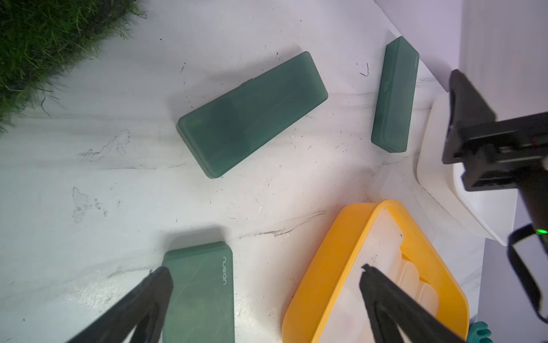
Figure out the distance from the fingertips to the smooth green case located at (229,127). Answer: 15.5 cm.
